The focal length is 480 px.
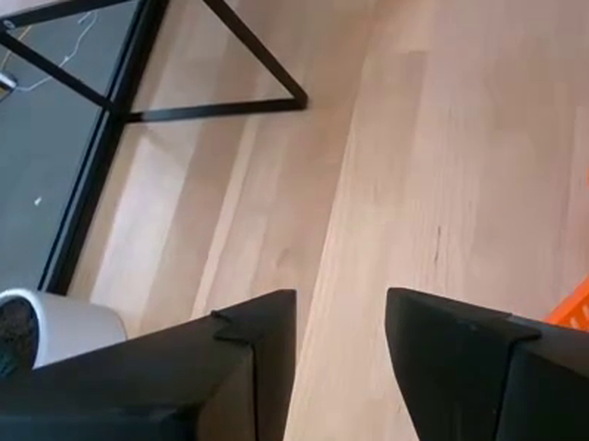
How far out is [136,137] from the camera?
19.24 inches

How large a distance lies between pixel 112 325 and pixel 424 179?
262 millimetres

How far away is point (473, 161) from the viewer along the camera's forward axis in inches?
12.12

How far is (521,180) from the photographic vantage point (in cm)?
28.8

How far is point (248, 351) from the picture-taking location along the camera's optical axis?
0.194ft

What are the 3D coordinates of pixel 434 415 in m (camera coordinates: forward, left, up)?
(0.081, -0.024, -0.034)

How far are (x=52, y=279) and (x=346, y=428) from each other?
0.30 metres

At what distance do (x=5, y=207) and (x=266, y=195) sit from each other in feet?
4.52

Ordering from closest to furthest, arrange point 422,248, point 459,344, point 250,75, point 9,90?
point 459,344 < point 422,248 < point 250,75 < point 9,90

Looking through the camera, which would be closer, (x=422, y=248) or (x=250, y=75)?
(x=422, y=248)

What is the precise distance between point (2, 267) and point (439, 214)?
1.37m

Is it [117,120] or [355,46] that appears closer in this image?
[355,46]

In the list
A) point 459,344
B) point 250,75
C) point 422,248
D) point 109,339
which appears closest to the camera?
point 459,344

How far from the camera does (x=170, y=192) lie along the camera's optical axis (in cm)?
43.0

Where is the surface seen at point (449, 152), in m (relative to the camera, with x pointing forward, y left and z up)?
(0.318, -0.103, 0.045)

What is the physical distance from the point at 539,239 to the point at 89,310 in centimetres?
32.1

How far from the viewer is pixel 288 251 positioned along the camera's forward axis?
0.34 m

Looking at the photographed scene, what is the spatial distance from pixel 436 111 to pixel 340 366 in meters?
0.19

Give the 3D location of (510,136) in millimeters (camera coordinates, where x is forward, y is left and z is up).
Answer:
(303, -137, 53)

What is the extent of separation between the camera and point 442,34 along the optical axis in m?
0.36

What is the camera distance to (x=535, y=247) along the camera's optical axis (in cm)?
26.9

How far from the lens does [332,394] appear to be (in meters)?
0.29

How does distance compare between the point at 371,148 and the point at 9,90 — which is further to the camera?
the point at 9,90
